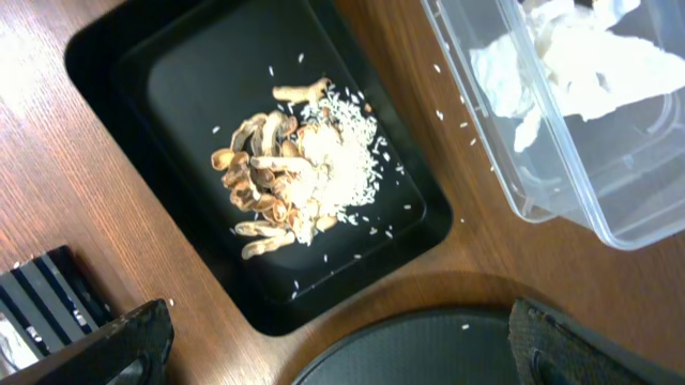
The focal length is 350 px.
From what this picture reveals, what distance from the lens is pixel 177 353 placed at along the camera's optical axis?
1.061ft

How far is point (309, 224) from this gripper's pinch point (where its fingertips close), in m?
0.215

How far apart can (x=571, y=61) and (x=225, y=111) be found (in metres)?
0.284

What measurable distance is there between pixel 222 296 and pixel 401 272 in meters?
0.167

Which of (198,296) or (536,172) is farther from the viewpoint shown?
(198,296)

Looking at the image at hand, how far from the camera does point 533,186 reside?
12.05 inches

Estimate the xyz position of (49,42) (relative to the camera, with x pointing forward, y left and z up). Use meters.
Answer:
(0.276, 0.236, 0.122)

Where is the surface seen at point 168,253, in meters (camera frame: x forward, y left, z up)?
(0.308, 0.156, -0.054)

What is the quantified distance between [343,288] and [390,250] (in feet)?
0.176

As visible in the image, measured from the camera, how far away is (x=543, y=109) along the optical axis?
0.687 ft

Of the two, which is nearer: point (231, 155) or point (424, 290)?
point (231, 155)

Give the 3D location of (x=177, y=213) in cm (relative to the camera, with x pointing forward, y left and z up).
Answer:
(27.8, 13.4, -1.6)

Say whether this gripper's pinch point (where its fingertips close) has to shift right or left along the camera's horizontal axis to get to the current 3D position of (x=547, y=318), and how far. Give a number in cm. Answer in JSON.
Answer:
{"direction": "right", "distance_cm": 4.9}

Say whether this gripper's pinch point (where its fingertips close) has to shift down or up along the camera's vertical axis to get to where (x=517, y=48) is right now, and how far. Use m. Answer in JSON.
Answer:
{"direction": "up", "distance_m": 0.121}

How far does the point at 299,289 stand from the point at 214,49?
0.722ft

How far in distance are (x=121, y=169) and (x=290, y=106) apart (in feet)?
0.506

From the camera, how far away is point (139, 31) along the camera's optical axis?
26.9 centimetres

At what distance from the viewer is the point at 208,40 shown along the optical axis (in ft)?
0.931

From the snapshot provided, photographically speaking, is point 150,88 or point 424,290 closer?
point 150,88

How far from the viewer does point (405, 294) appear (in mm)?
328

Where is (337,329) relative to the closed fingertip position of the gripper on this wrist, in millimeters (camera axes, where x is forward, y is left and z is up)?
(234, 5, -95)

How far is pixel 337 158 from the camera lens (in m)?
0.302

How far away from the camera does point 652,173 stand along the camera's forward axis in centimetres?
32.2

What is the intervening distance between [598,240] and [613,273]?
3.9 centimetres

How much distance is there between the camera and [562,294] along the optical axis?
0.338 m
